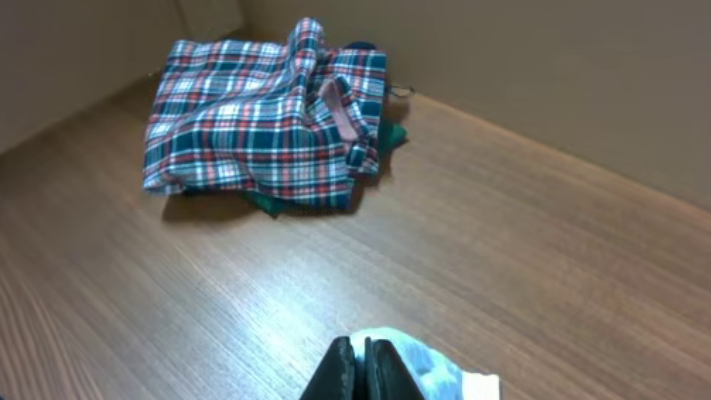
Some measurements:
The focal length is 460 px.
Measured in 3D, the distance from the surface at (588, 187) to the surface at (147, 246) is 48 centimetres.
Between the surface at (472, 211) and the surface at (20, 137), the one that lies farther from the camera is the surface at (20, 137).
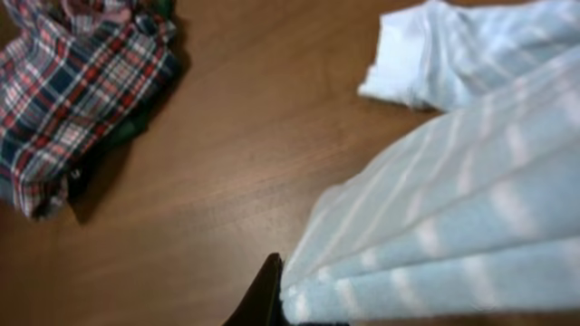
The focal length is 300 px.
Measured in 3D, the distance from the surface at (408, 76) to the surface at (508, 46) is 8 centimetres.
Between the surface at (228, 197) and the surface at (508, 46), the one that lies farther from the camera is the surface at (228, 197).
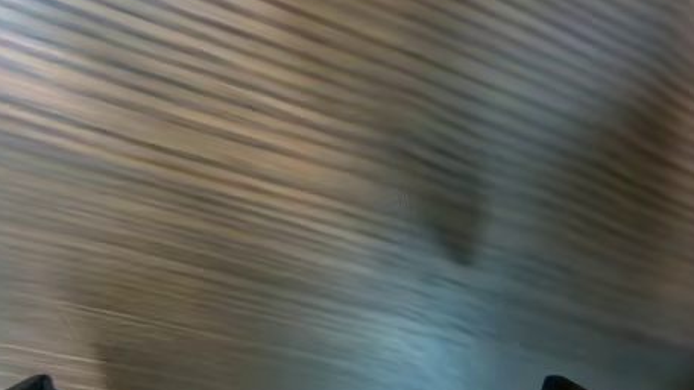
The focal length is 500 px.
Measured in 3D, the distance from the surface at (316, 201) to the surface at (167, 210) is 3 centimetres.
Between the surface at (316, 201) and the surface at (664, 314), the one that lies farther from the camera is the surface at (664, 314).
